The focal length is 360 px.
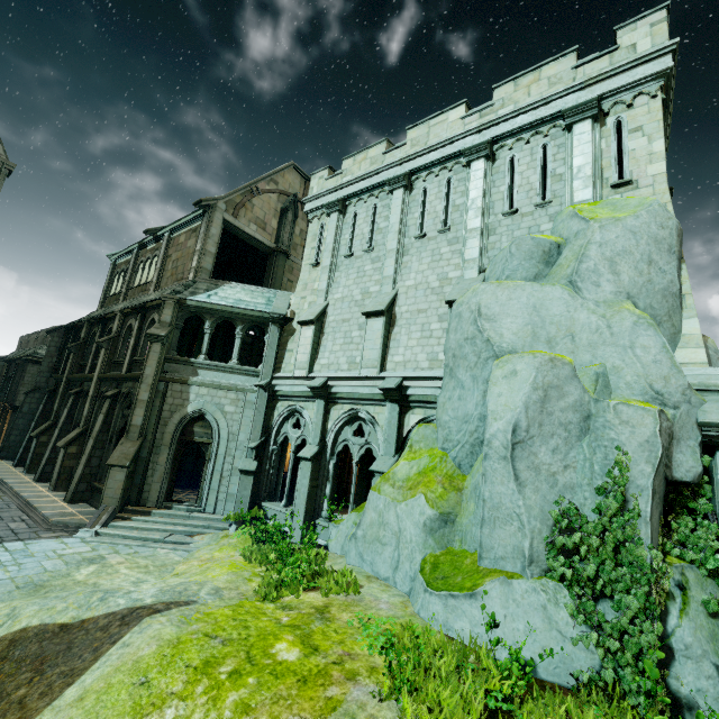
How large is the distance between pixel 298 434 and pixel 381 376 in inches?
187

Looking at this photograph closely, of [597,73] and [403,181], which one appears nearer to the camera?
[597,73]

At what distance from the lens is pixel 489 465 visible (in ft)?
22.7

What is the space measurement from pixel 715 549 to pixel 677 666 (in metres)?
2.08

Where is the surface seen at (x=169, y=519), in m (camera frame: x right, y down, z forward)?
(-7.15, 6.02, 13.51)

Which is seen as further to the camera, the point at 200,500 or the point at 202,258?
the point at 202,258

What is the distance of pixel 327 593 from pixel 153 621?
318cm

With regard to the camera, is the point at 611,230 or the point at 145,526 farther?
the point at 145,526

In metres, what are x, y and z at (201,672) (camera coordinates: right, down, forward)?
(-2.24, 4.43, 5.09)

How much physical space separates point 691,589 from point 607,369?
394 centimetres

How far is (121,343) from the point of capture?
59.4 ft

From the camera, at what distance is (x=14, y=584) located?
27.7 feet

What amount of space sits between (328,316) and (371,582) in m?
9.77

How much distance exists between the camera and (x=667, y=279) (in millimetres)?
8023

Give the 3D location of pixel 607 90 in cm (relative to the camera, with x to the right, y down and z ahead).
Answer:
(716, -778, 1039)

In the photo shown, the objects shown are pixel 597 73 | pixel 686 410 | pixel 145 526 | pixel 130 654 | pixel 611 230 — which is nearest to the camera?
pixel 130 654

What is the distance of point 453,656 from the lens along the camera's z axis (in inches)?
215

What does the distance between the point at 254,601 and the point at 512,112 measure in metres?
15.8

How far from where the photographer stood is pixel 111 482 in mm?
13430

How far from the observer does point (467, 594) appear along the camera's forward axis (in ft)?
21.3

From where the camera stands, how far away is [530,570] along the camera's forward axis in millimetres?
6207

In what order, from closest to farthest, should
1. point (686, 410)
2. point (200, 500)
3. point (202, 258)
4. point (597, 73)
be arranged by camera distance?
point (686, 410) → point (597, 73) → point (200, 500) → point (202, 258)

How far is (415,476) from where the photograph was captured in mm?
9141
